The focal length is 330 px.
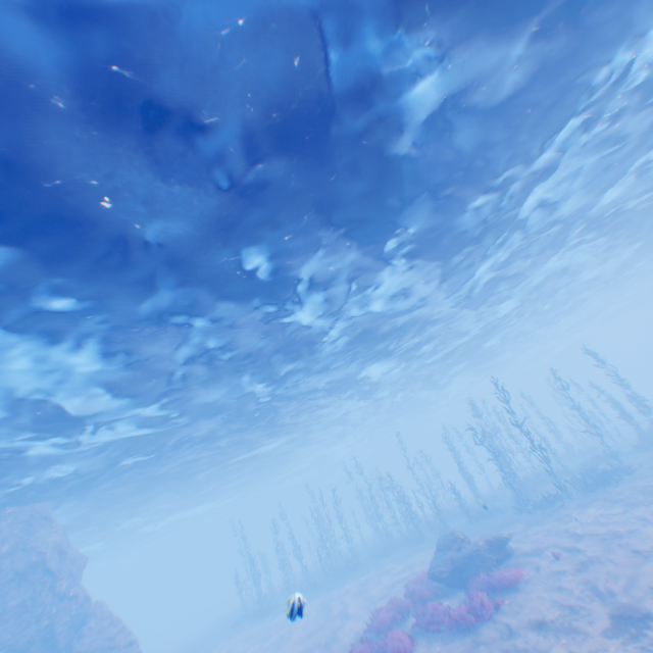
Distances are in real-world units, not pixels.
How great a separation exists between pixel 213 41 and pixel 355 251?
7.85 m

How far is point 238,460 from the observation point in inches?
1328

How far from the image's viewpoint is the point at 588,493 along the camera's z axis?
1889 centimetres

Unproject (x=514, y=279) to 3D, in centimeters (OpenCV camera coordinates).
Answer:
(1274, -321, 2209)

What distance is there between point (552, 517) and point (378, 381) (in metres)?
15.2

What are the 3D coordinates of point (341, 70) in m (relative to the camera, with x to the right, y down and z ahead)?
(0.33, -5.69, 7.27)

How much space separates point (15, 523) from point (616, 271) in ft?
166

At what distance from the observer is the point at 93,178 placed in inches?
279

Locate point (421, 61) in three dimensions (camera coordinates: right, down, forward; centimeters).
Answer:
(228, -633, 780)

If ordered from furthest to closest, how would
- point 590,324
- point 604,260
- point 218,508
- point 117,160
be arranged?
point 218,508 > point 590,324 > point 604,260 > point 117,160

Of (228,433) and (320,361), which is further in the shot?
(228,433)

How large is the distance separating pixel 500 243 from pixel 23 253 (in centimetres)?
1890

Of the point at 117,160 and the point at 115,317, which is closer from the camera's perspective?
the point at 117,160

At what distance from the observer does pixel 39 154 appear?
6.38 m

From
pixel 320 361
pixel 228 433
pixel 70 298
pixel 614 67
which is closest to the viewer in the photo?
pixel 70 298

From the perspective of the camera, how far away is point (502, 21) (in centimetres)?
778

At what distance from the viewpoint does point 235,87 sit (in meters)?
6.73

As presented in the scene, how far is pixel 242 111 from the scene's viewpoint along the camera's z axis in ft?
23.5

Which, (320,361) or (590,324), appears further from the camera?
(590,324)

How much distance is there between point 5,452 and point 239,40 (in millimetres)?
19111

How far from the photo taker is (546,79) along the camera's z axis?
963 cm

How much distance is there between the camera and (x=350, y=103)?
7949 mm

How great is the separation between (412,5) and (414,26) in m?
0.37
